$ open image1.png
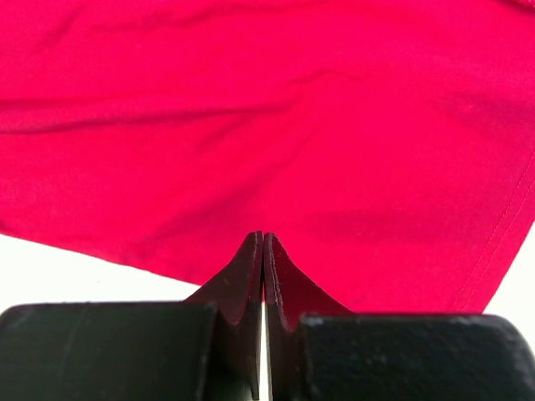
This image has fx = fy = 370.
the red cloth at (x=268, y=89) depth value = 7 in
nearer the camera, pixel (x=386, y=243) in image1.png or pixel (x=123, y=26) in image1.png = pixel (x=123, y=26) in image1.png
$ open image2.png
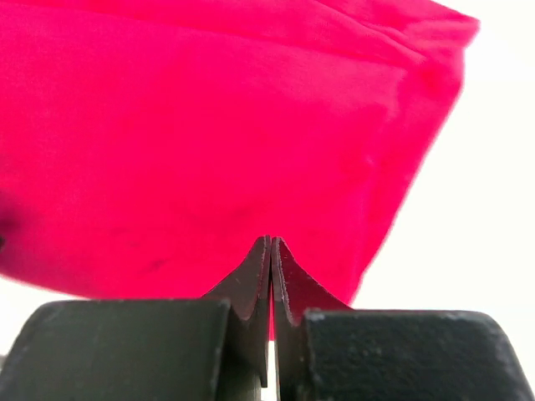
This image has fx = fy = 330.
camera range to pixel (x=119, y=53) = 7 in
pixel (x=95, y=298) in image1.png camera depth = 9 in
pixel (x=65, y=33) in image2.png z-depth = 7 in
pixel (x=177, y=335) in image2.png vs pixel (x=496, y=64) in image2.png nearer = pixel (x=177, y=335) in image2.png
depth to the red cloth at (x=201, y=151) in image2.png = 8 in
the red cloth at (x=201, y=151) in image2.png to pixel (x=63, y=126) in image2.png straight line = 3 in
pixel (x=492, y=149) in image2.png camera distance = 8 in
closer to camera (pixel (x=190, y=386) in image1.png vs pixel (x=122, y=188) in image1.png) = pixel (x=190, y=386) in image1.png
